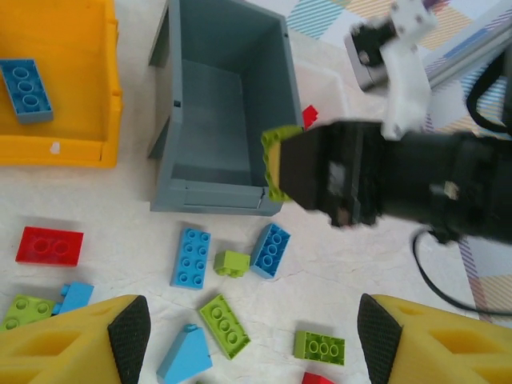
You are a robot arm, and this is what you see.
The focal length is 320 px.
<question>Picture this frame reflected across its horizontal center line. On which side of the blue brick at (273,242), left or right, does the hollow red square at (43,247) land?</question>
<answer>left</answer>
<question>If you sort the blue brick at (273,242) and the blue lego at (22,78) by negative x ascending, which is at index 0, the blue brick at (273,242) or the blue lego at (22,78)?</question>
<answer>the blue brick</answer>
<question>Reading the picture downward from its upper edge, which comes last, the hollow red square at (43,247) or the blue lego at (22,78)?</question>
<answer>the hollow red square</answer>
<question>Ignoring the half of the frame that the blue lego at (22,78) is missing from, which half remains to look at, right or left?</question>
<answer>left</answer>
